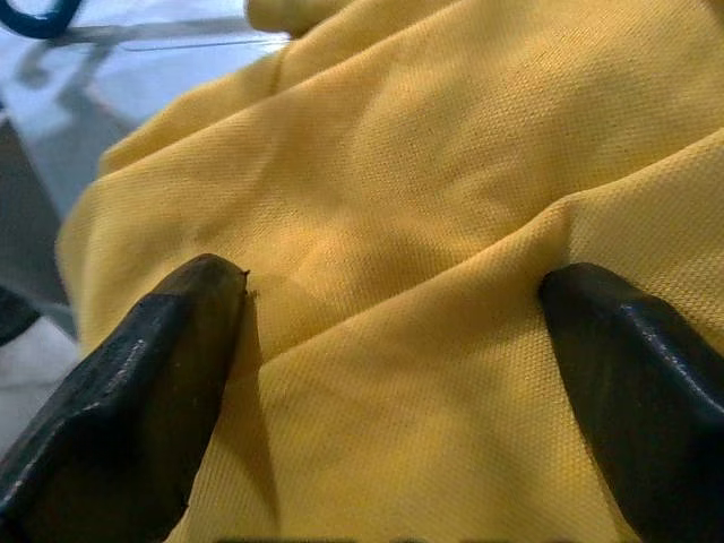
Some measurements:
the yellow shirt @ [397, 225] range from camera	3.9 in
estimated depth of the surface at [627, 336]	2.7 in
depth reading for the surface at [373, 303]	3.8 in
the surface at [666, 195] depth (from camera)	3.4 in
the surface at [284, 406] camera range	3.5 in
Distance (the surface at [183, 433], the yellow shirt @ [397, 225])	2.2 in
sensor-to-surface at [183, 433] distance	2.8 in
